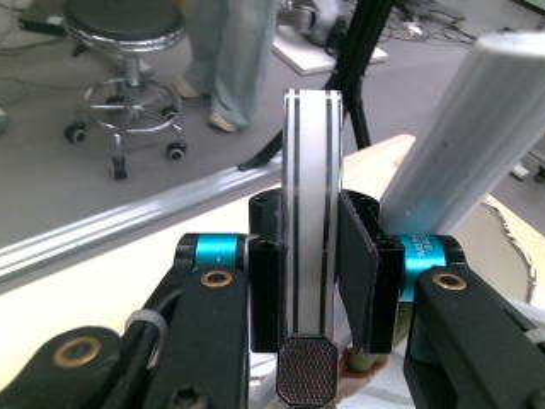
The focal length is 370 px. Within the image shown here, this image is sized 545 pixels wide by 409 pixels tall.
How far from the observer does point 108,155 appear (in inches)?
47.92

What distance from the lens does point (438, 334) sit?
61mm

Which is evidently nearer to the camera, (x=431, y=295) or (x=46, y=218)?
(x=431, y=295)

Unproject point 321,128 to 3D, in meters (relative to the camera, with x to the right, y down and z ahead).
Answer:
(0.012, -0.019, 0.090)

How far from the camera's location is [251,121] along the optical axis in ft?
4.864

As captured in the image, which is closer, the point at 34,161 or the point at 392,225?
the point at 392,225

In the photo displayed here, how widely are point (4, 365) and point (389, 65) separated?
90.13 inches

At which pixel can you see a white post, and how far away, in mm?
(494, 120), 67 mm

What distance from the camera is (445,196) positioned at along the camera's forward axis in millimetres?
82

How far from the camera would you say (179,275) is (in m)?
0.080

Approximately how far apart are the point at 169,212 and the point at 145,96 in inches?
20.66

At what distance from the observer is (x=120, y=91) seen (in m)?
1.331

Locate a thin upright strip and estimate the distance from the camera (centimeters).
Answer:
(309, 212), 9.0 centimeters

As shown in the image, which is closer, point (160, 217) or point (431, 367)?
point (431, 367)

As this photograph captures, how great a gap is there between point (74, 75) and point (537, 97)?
1691 mm

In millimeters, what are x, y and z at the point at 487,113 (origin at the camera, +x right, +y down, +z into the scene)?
(39, -17, 67)

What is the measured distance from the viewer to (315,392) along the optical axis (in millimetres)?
82

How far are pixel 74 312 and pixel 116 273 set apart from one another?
0.145 feet

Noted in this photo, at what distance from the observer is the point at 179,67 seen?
162.8 centimetres
